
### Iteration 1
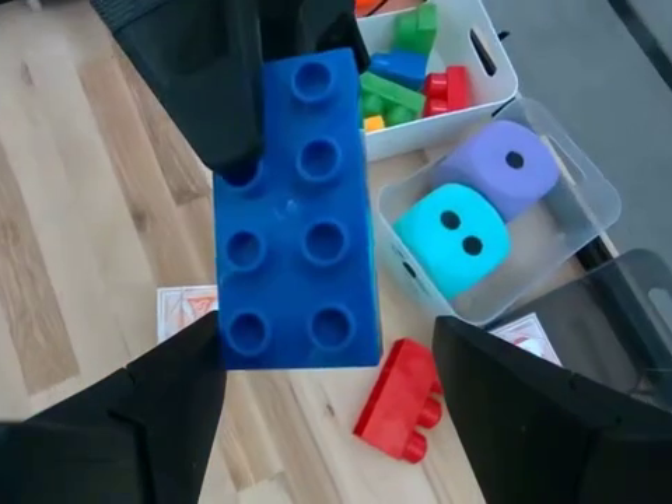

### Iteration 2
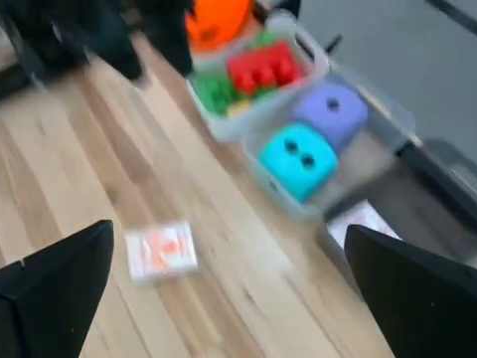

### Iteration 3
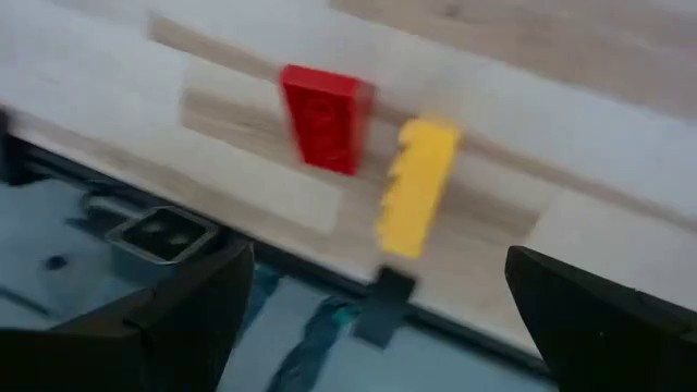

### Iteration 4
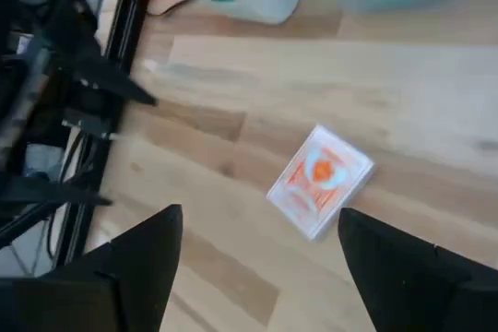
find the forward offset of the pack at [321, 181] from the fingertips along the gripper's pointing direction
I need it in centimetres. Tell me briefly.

Close to 16.3 centimetres.

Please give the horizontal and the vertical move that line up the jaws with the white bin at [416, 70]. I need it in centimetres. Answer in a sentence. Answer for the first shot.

The move is 11.9 centimetres to the right and 6.9 centimetres up.

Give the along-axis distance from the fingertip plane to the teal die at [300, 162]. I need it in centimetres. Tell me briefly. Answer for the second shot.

The teal die at [300, 162]: 28.9 centimetres.

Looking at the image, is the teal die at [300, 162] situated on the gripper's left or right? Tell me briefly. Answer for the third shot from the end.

Easy: right.

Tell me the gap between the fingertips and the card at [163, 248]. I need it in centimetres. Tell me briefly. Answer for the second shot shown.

roughly 34.9 centimetres

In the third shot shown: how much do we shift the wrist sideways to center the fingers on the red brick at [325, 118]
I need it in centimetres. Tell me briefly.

I'd say 2.1 centimetres to the left.

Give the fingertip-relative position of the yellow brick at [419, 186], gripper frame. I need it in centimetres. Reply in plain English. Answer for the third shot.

2.1 centimetres to the right, 0.5 centimetres up and 5.4 centimetres forward in the gripper frame.

